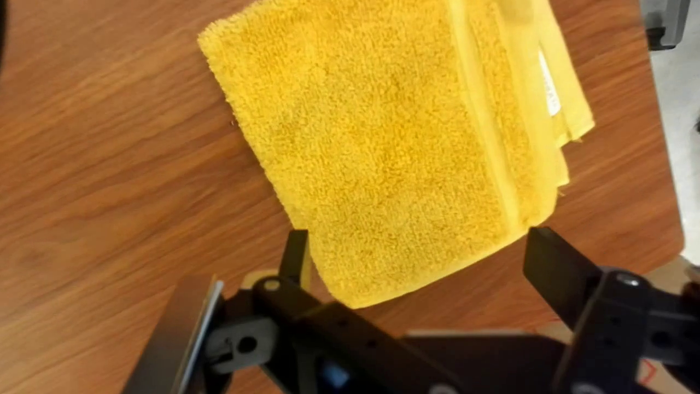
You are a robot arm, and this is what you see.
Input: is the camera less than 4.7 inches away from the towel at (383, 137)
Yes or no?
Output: no
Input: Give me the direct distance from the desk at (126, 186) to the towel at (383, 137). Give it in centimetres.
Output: approx 15.7 centimetres
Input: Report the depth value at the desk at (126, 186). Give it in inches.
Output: I'd say 9.5 inches.
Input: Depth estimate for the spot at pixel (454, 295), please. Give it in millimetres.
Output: Looks like 296 millimetres.
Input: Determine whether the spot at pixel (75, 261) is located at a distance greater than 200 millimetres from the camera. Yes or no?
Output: yes
